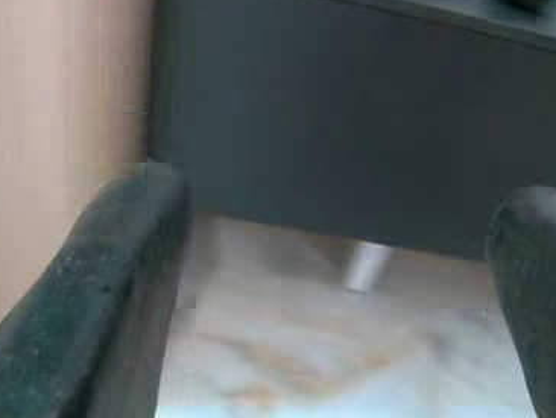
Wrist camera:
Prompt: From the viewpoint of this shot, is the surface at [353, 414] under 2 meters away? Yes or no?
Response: Yes

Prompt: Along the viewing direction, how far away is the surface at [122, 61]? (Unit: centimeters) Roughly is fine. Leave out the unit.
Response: 52

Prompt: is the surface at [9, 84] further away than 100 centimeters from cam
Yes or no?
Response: No

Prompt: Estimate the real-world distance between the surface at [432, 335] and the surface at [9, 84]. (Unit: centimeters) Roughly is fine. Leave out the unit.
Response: 78

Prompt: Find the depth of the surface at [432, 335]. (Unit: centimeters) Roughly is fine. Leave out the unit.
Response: 101

